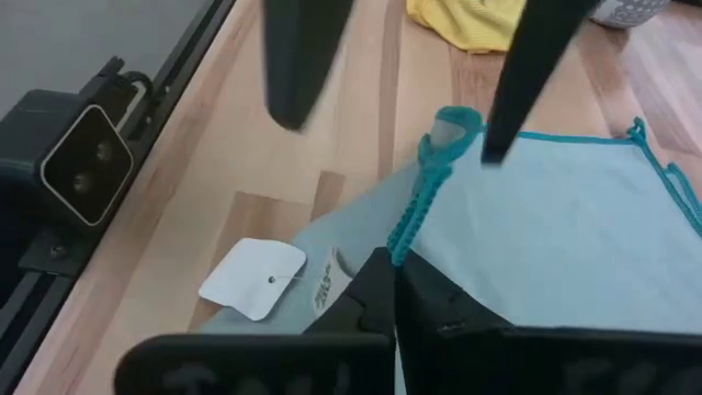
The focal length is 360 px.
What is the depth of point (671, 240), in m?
0.234
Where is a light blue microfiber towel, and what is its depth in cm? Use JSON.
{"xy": [559, 232], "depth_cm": 22.2}
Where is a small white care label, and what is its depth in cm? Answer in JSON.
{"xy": [247, 281], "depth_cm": 17.3}
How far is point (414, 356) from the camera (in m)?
0.075
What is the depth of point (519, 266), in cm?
20.4
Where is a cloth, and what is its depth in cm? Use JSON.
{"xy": [474, 23], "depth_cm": 31.2}
